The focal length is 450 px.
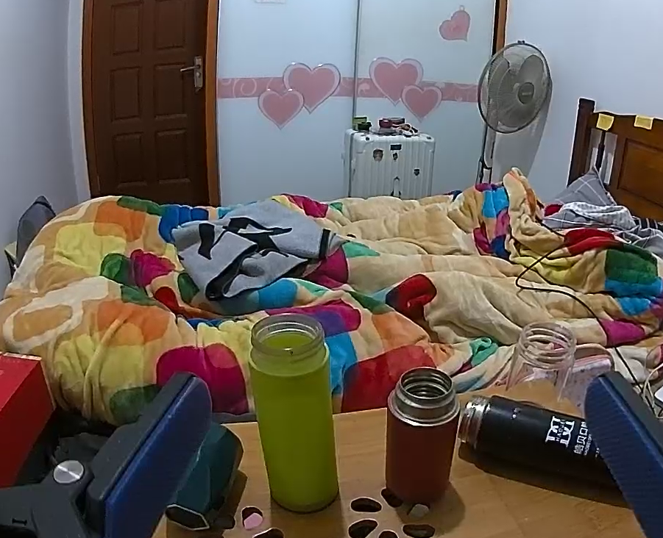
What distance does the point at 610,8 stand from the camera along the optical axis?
53.26 inches

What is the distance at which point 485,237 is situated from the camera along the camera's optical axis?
1170 millimetres

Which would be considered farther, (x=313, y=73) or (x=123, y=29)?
(x=123, y=29)

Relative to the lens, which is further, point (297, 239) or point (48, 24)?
point (48, 24)

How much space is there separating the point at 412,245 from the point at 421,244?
0.094 ft

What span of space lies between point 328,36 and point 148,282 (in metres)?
1.668

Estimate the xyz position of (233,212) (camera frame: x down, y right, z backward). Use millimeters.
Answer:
(-136, -243, -1094)

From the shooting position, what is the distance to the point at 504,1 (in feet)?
6.808

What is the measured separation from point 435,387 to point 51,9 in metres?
2.816

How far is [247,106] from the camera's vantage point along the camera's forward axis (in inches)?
85.52

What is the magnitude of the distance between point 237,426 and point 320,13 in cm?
211.8

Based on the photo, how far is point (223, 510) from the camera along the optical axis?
1.234 feet

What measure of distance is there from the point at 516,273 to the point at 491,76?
1.155 m

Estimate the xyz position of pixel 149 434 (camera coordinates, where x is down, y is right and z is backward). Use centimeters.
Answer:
(3.6, -4.0, -8.8)

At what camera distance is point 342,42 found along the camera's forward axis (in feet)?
6.898

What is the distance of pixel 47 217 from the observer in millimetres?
1731

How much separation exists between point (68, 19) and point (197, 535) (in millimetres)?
2997

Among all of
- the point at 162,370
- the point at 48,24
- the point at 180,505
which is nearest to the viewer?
the point at 180,505

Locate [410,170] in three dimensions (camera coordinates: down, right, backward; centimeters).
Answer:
(-43.9, 34.5, -195.4)

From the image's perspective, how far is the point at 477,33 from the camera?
2.155m

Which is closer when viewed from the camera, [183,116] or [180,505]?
[180,505]

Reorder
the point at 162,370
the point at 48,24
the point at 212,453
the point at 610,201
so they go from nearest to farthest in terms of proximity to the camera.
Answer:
1. the point at 212,453
2. the point at 162,370
3. the point at 610,201
4. the point at 48,24

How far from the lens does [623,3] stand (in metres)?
1.274
